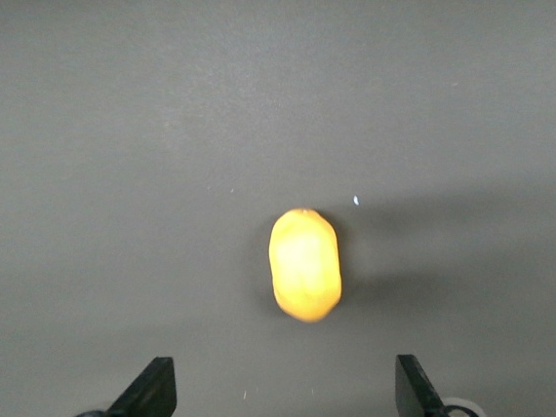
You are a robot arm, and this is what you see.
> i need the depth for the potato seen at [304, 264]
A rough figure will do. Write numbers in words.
Two hundred eighty-two millimetres.
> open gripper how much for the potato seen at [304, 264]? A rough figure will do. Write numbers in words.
Fifty-four millimetres.
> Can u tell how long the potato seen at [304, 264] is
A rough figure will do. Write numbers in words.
Ninety millimetres.
